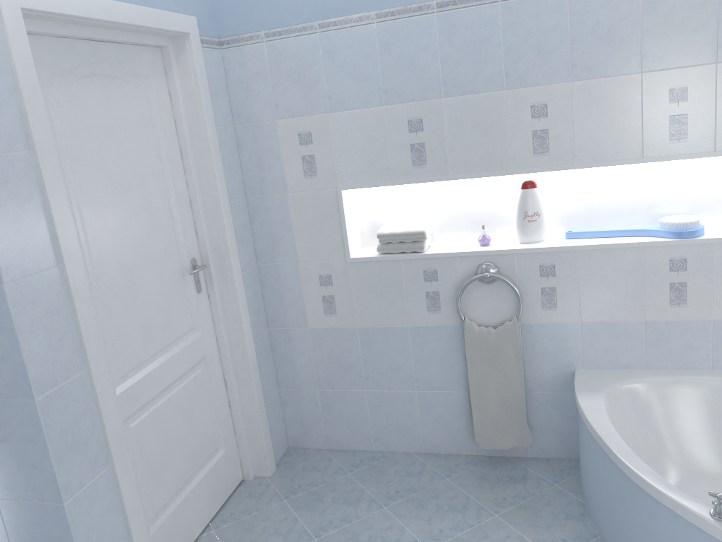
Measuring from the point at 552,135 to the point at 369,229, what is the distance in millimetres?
964

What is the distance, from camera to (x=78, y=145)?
2.10 m

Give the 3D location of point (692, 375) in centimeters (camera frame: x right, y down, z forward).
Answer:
(136, 43, 257)

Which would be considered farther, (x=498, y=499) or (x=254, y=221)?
(x=254, y=221)

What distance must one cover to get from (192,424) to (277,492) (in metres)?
0.56

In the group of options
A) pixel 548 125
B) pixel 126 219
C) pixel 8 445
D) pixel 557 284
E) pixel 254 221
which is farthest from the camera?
pixel 254 221

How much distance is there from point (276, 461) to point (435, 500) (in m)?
0.87

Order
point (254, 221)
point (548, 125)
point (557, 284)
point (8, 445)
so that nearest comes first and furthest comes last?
point (8, 445), point (548, 125), point (557, 284), point (254, 221)

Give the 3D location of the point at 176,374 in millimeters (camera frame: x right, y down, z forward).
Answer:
(-755, 423, 2561)

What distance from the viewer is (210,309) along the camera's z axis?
283cm

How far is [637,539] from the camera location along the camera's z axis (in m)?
2.06

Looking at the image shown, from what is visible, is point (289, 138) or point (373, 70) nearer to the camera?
point (373, 70)

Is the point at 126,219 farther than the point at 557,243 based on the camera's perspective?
No

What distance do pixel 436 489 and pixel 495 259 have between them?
3.46 ft

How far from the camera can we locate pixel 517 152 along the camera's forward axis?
2575 mm

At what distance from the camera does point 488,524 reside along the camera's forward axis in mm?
2514

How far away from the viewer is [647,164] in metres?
2.63

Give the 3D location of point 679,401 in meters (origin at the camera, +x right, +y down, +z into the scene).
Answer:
(1.30, 0.53, 2.56)

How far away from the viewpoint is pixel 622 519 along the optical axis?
7.05ft

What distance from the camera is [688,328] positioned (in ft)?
8.46

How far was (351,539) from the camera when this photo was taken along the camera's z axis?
253cm

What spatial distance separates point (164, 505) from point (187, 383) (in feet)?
1.59

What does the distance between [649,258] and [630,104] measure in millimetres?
620
